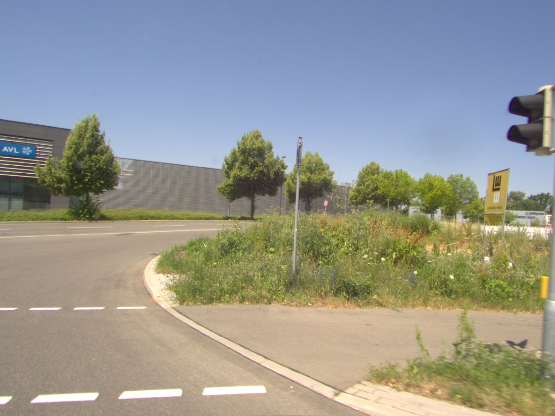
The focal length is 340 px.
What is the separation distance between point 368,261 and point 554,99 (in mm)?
5398

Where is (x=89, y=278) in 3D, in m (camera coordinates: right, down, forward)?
(-4.80, 1.73, 8.87)

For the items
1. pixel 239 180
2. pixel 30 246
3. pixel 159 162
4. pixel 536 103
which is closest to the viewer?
pixel 536 103

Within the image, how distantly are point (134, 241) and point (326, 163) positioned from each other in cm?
3450

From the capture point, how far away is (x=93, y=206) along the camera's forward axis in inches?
1134

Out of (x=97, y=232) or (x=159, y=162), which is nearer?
(x=97, y=232)

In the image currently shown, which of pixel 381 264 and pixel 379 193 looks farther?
pixel 379 193

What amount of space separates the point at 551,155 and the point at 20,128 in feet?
174

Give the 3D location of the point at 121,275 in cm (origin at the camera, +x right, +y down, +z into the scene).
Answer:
(-419, 177, 933)

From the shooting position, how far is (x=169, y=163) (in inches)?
2038

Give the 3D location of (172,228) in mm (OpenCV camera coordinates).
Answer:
(-8201, 1532, 26920)

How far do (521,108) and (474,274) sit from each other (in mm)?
4784

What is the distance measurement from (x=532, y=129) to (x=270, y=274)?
5.76 m

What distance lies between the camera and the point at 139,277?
9122 mm

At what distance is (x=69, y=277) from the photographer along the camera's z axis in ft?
29.0

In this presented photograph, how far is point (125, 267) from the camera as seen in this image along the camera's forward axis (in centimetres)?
1069

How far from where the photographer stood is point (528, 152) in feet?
10.8

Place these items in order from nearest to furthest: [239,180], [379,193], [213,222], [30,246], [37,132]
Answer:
[30,246] < [213,222] < [239,180] < [37,132] < [379,193]

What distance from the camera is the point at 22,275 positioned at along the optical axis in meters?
8.92

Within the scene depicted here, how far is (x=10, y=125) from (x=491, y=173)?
51107mm

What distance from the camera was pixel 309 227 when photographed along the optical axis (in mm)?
9184

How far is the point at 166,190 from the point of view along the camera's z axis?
51665 millimetres
